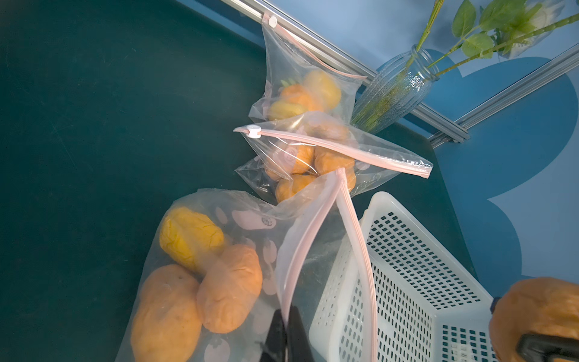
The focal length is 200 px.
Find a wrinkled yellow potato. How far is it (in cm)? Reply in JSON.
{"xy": [190, 235], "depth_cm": 20.8}
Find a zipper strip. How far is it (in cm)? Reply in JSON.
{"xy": [381, 161], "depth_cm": 25.3}
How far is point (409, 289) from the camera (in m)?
0.420
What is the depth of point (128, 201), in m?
0.238
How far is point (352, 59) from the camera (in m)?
0.477
